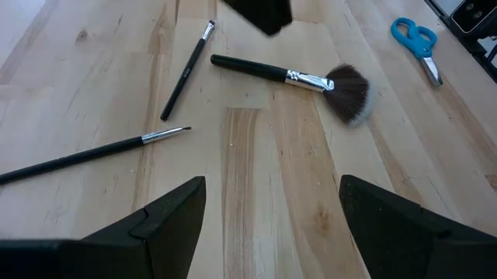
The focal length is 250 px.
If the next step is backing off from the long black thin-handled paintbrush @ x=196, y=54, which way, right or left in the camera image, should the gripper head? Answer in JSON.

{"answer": "right"}

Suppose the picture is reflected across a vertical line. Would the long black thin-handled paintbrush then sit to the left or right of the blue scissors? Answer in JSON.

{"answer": "right"}

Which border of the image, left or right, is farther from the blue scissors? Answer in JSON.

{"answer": "left"}

